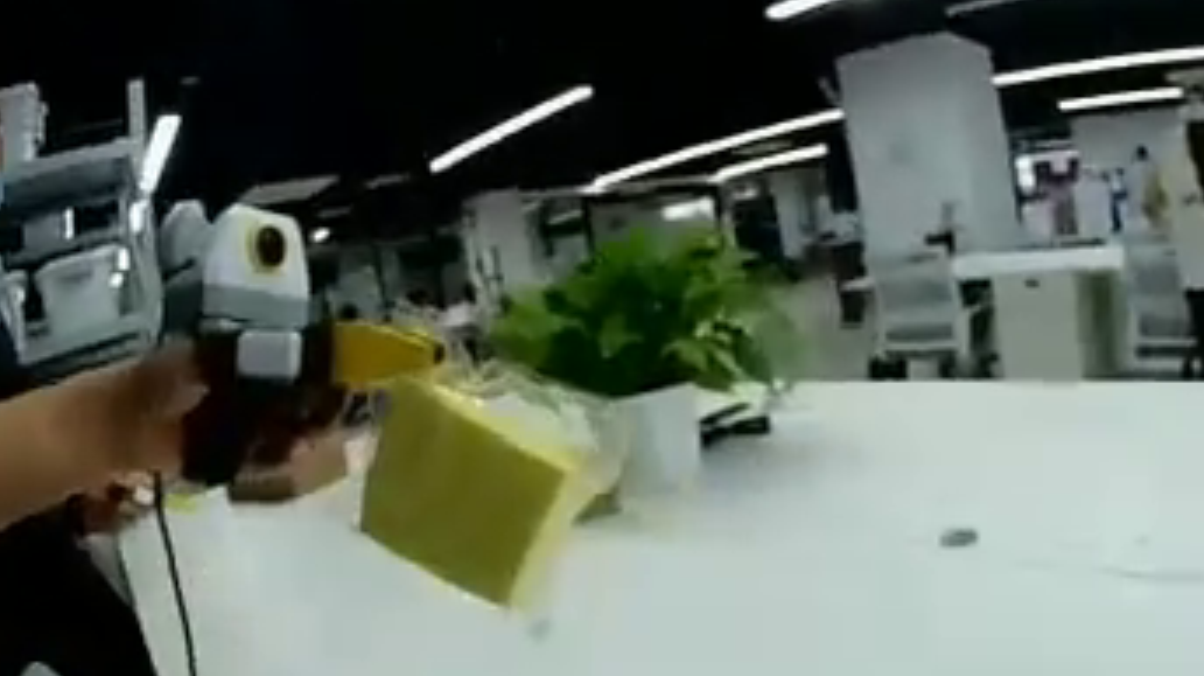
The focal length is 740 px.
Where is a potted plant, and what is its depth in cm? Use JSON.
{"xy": [663, 313], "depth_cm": 87.7}
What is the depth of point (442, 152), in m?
5.254
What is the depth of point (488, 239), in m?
5.365
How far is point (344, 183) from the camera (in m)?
5.093
